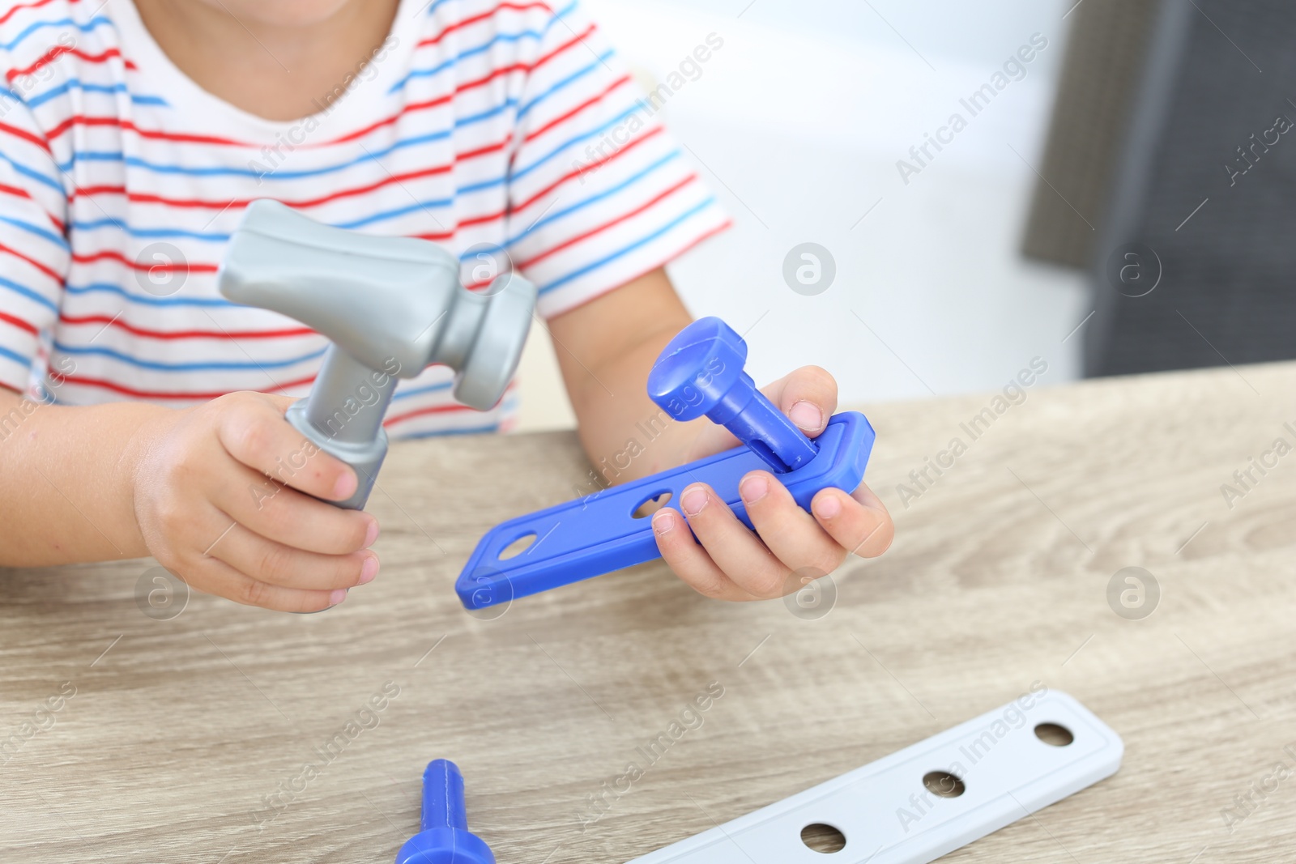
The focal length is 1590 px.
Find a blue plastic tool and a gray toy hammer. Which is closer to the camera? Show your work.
Blue plastic tool: pixel (615, 508), depth: about 50.4 cm
Gray toy hammer: pixel (375, 324), depth: about 40.6 cm
Comparison: 40.6 < 50.4
Answer: gray toy hammer
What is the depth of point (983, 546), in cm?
60.7
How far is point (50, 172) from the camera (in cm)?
64.9
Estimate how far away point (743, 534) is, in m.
0.502
